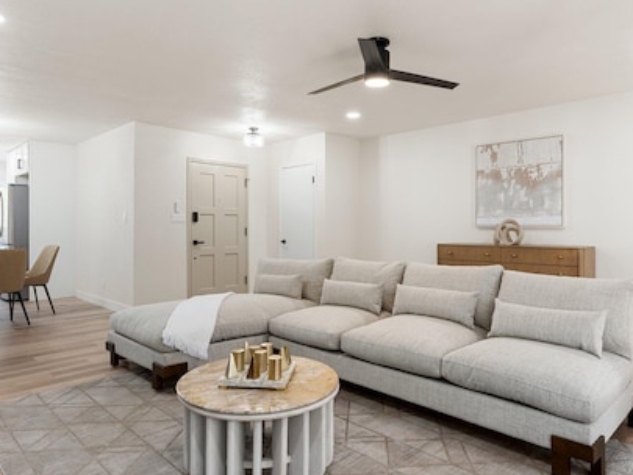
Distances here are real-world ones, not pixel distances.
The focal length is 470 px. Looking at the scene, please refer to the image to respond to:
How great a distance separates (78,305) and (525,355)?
606cm

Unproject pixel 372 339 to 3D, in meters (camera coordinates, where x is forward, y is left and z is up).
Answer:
(2.94, -0.36, -0.64)

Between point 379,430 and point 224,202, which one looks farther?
point 224,202

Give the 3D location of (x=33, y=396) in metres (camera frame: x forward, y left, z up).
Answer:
(3.15, 1.86, -1.04)

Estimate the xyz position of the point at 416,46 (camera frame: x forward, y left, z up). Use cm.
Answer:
(324, -71, 135)

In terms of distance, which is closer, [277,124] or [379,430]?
[379,430]

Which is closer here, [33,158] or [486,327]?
[486,327]

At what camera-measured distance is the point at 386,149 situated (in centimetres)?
656

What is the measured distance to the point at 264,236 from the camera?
282 inches

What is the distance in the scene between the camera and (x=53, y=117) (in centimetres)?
547

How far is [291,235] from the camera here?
272 inches

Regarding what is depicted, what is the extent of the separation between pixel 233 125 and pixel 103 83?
6.27 feet

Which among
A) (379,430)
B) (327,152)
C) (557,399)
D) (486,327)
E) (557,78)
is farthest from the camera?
(327,152)

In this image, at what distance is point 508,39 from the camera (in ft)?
10.3

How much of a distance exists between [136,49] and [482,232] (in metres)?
4.08

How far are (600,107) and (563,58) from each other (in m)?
1.43

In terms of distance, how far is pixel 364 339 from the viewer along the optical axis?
2.98m

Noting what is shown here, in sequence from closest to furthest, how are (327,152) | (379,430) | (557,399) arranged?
(557,399) < (379,430) < (327,152)

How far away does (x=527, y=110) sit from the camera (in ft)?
16.6

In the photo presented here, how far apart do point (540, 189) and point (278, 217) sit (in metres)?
3.65

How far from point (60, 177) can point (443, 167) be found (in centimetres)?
563

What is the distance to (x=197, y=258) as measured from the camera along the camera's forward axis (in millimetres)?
6395

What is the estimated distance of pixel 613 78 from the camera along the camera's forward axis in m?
3.99
